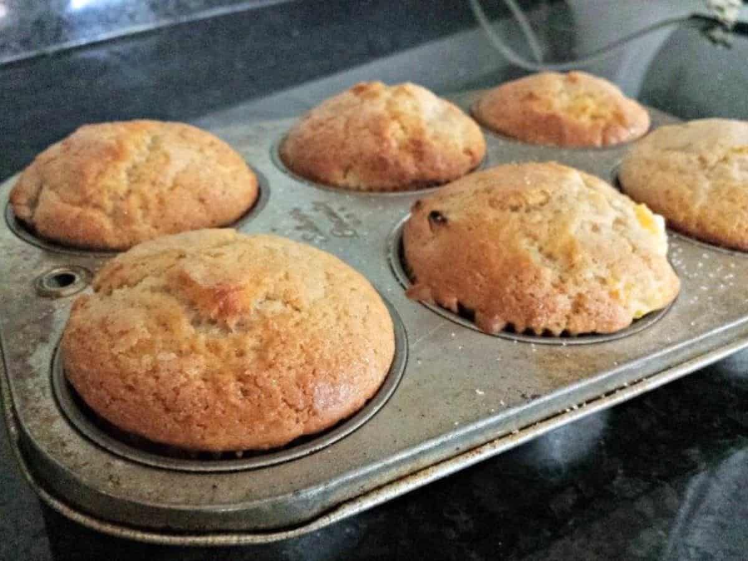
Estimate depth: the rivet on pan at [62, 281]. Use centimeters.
25.6 cm
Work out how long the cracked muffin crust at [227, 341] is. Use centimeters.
6.8 cm
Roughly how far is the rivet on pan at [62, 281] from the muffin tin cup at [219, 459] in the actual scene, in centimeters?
7.1 cm
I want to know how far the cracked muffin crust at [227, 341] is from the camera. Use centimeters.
21.9 cm
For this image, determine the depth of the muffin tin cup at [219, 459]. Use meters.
0.211 m
